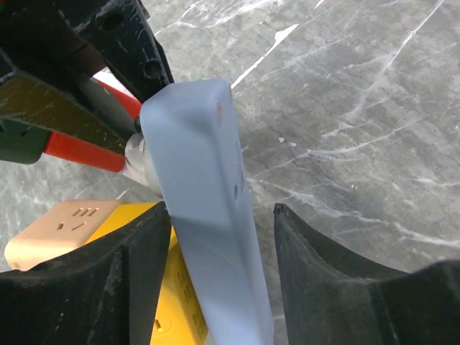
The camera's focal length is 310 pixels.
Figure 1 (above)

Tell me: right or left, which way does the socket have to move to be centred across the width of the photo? Right.
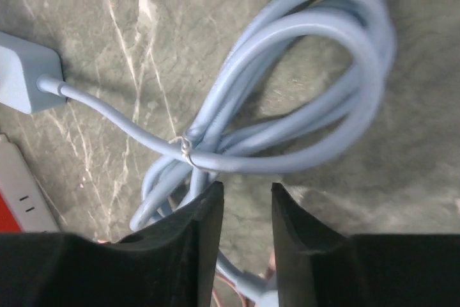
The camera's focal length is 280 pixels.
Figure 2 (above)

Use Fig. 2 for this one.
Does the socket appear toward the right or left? Left.
